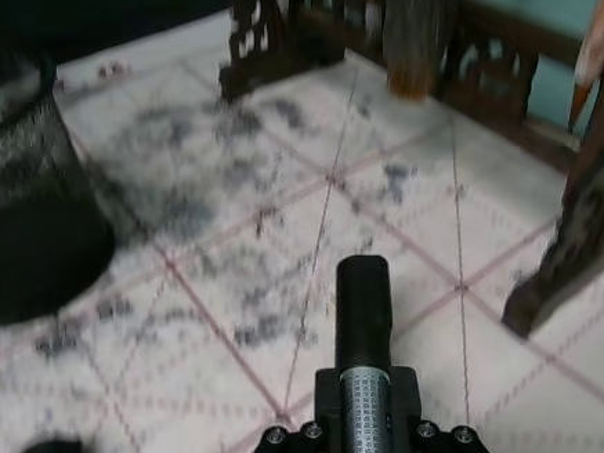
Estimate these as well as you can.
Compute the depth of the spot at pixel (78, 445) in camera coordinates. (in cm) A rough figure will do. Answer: 20 centimeters
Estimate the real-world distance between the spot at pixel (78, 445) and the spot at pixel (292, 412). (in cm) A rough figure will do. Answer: 8 centimeters
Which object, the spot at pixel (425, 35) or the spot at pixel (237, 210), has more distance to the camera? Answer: the spot at pixel (237, 210)
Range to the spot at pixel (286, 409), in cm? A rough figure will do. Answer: 22 centimeters
